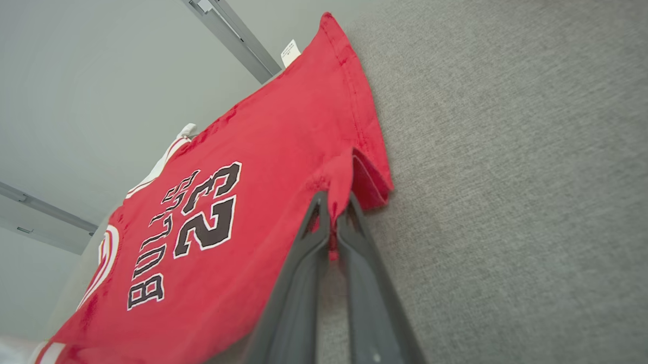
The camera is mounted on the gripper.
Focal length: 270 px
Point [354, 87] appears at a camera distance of 21.1 centimeters.
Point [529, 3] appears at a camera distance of 16.4 centimeters.
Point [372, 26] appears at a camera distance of 27.5 centimeters.
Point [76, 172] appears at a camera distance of 89.9 centimeters.
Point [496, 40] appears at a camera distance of 16.4 centimeters.
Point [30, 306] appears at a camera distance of 69.6 centimeters.
